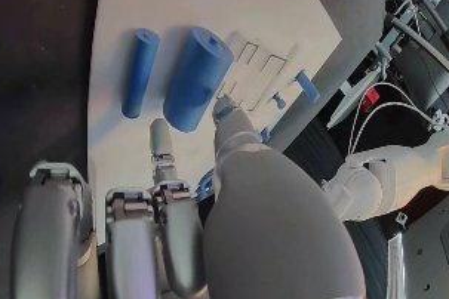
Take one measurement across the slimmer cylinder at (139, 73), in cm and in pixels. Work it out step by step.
True size ~ 4.9 cm
Opposite edges: (130, 118), (148, 29)
Apparent size = sqrt((148 - 130)**2 + (118 - 29)**2) = 91 px
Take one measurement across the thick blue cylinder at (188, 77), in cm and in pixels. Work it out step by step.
True size ~ 3.1 cm
Opposite edges: (174, 70), (215, 91)
Apparent size = sqrt((215 - 174)**2 + (91 - 70)**2) = 46 px
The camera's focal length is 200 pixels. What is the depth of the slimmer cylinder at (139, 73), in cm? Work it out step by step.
Distance = focal length * true size / apparent size = 200 * 4.9 / 91 = 10.8 cm
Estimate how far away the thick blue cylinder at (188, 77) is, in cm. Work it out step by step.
Distance = focal length * true size / apparent size = 200 * 3.1 / 46 = 13.5 cm
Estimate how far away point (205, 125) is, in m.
0.237
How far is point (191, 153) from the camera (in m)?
0.271
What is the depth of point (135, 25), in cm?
9.8
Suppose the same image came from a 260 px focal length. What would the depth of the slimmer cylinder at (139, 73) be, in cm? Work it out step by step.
Distance = focal length * true size / apparent size = 260 * 4.9 / 91 = 14.0 cm
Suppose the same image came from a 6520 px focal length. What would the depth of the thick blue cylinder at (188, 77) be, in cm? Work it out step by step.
Distance = focal length * true size / apparent size = 6520 * 3.1 / 46 = 439.4 cm
